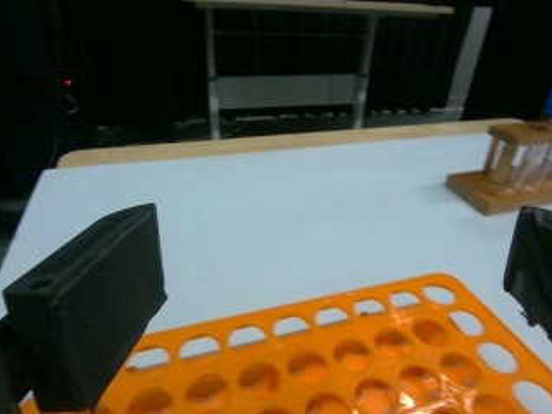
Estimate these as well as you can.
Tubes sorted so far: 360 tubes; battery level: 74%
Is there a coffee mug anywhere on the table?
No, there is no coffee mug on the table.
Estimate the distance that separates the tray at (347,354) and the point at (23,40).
about 55.3 in
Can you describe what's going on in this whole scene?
A gripper with two dark fingers is over a table with a white surface, facing an orange rack full of holes. A small wooden stand holding clear tubes sits off to the right. Behind the table it is dark, with another table standing in the background.
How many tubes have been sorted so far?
So far, 360 tubes have been sorted.
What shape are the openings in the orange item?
Round, like circles.
